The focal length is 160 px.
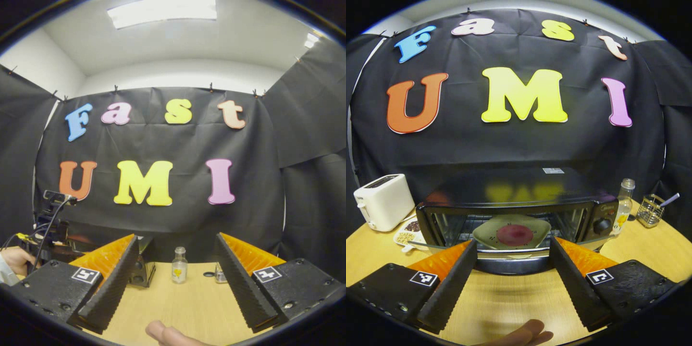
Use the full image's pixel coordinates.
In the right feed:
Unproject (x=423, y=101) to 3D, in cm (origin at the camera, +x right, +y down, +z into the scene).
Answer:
(-37.4, -32.6, 46.1)

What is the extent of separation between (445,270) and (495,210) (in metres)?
0.115

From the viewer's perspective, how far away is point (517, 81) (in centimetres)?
50.4

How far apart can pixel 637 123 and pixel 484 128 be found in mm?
749

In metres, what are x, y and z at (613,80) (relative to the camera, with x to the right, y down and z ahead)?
(0.466, -0.515, 0.512)

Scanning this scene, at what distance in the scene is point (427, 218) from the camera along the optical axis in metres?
0.184

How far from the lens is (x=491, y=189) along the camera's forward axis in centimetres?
24.9

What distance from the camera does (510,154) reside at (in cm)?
56.6

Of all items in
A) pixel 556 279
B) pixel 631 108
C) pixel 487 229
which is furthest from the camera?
pixel 631 108

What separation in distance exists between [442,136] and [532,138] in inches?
13.23

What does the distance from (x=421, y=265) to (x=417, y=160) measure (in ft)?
1.831

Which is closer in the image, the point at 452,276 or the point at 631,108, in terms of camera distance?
the point at 452,276

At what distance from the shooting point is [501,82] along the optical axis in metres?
0.497

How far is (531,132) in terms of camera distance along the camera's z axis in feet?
1.821

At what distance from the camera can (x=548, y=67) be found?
0.510 metres

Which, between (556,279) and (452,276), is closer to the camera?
(452,276)

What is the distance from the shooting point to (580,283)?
0.063m
